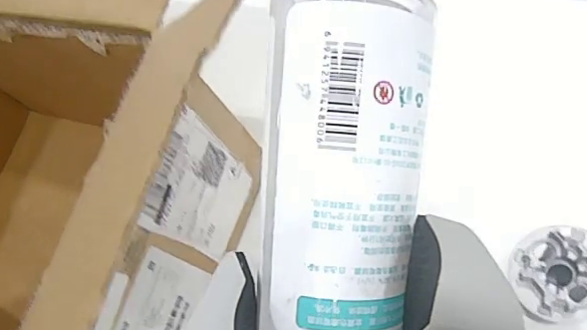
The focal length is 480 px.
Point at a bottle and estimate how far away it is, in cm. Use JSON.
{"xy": [351, 38], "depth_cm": 9.4}
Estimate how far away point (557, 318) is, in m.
0.271
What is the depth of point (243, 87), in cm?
42.8
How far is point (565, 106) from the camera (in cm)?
36.0
